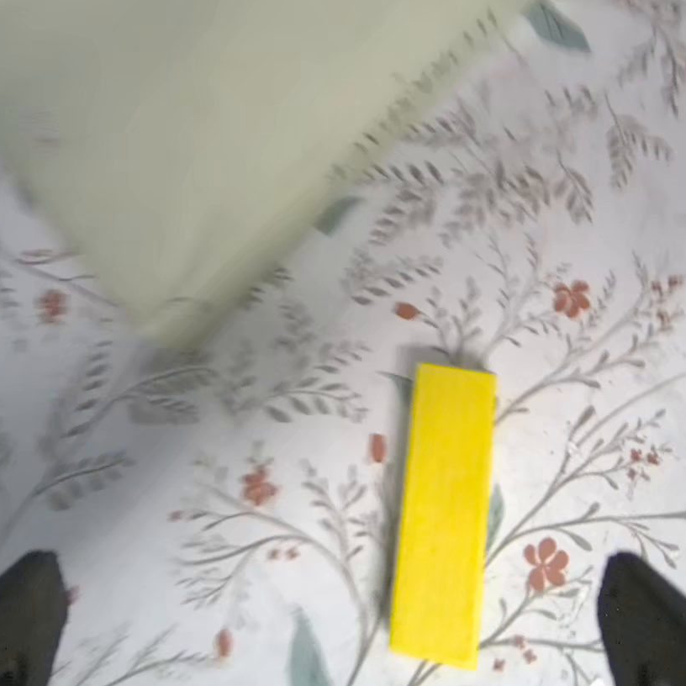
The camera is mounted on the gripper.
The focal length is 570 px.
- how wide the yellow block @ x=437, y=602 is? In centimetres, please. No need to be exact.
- 3 centimetres or so.
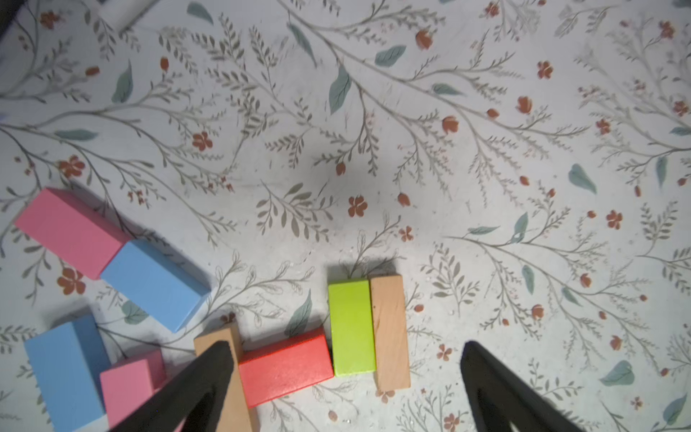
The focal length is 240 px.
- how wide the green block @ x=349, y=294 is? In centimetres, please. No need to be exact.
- 3 centimetres or so.
